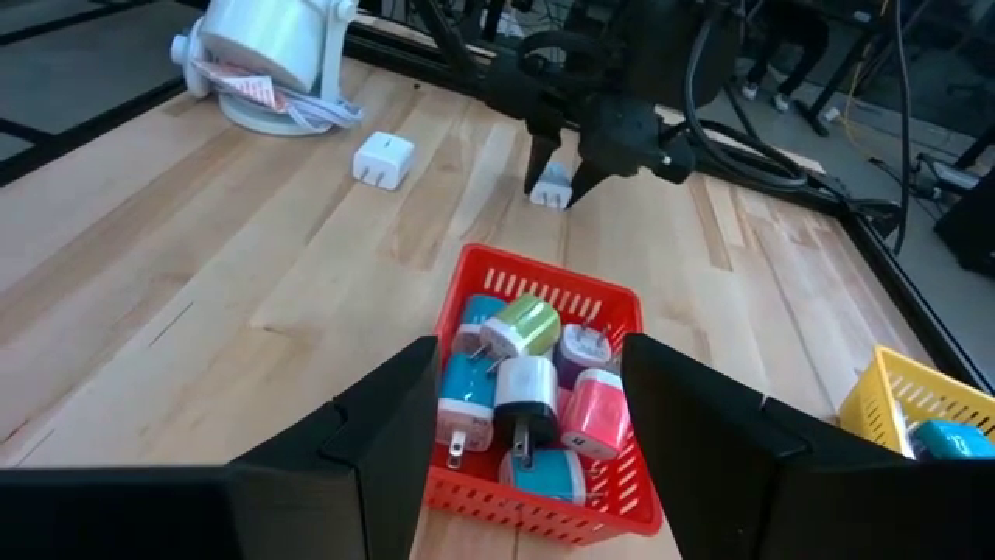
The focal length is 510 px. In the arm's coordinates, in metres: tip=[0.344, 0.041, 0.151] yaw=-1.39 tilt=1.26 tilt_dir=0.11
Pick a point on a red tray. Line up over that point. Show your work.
Red tray: pixel (495, 273)
Spot straight below the gripper: below the picture
Offset right in the picture ~ 0.013 m
Offset up in the picture ~ 0.172 m
Picture right, in the arm's axes = (cos(yaw), sin(yaw)) = (cos(-1.39), sin(-1.39)) = (0.180, -0.984)
Picture up, in the arm's axes = (-sin(yaw), cos(yaw)) = (0.984, 0.180)
Move = offset right * picture right + offset up * picture up = 0.013 * (0.180, -0.984) + 0.172 * (0.984, 0.180) = (0.172, 0.018) m
Target = tip + move = (0.344, 0.041) + (0.172, 0.018) = (0.516, 0.059) m
Length of the move = sqrt(0.172**2 + 0.018**2) = 0.173 m
Already lined up (within 0.02 m)? 0.173 >= 0.02, so no
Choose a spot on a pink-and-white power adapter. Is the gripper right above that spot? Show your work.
Pink-and-white power adapter: pixel (596, 422)
Spot straight below the gripper: below the picture
Offset right in the picture ~ 0.061 m
Offset up in the picture ~ 0.069 m
Picture right, in the arm's axes = (cos(yaw), sin(yaw)) = (cos(-1.39), sin(-1.39)) = (0.180, -0.984)
Picture up, in the arm's axes = (-sin(yaw), cos(yaw)) = (0.984, 0.180)
Move = offset right * picture right + offset up * picture up = 0.061 * (0.180, -0.984) + 0.069 * (0.984, 0.180) = (0.079, -0.048) m
Target = tip + move = (0.344, 0.041) + (0.079, -0.048) = (0.423, -0.007) m
Length of the move = sqrt(0.079**2 + (-0.048)**2) = 0.092 m
Lined up (within 0.02 m)? 0.092 >= 0.02, so no
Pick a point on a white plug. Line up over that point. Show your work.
White plug: pixel (381, 161)
Spot straight below the gripper: below the picture
Offset right in the picture ~ -0.080 m
Offset up in the picture ~ 0.311 m
Picture right, in the arm's axes = (cos(yaw), sin(yaw)) = (cos(-1.39), sin(-1.39)) = (0.180, -0.984)
Picture up, in the arm's axes = (-sin(yaw), cos(yaw)) = (0.984, 0.180)
Move = offset right * picture right + offset up * picture up = -0.080 * (0.180, -0.984) + 0.311 * (0.984, 0.180) = (0.292, 0.135) m
Target = tip + move = (0.344, 0.041) + (0.292, 0.135) = (0.636, 0.176) m
Length of the move = sqrt(0.292**2 + 0.135**2) = 0.322 m
Already lined up (within 0.02 m)? 0.322 >= 0.02, so no
